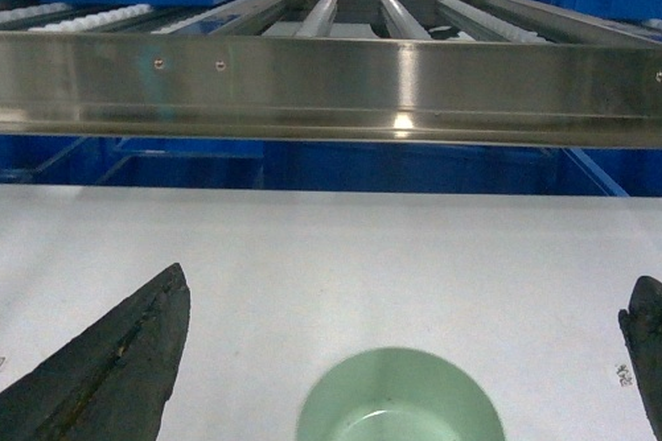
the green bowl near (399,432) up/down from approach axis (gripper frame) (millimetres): down by 252
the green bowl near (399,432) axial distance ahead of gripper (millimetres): 134
